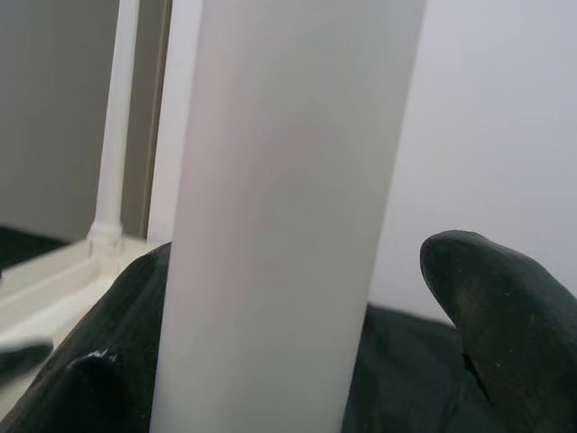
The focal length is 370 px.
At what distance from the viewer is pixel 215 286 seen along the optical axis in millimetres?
60

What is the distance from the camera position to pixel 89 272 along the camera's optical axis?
52.2 cm

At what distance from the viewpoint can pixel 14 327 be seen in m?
0.383

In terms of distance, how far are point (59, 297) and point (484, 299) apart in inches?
20.10

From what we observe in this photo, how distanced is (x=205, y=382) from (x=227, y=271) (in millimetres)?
20

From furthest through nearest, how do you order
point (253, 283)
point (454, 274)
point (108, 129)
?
point (108, 129)
point (454, 274)
point (253, 283)

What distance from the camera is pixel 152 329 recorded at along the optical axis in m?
0.065

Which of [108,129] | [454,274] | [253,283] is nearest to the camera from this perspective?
[253,283]

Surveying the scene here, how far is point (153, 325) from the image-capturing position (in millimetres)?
65

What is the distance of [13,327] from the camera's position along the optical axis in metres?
0.382

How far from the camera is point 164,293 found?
0.068m

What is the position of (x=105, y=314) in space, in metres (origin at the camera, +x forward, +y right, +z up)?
(0.065, -0.033, -0.018)

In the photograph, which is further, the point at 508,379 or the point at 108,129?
the point at 108,129

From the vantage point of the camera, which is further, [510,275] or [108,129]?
[108,129]

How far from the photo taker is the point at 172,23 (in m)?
0.596

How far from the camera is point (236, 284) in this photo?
0.059 meters

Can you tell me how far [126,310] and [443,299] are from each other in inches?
2.76

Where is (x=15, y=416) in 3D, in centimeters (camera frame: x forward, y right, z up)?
(5.6, -4.2, -3.1)

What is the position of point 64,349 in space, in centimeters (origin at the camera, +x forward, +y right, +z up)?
(6.0, -3.7, -2.3)

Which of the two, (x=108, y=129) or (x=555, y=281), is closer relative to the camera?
(x=555, y=281)

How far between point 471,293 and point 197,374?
0.057m

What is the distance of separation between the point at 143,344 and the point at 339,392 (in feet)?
0.122
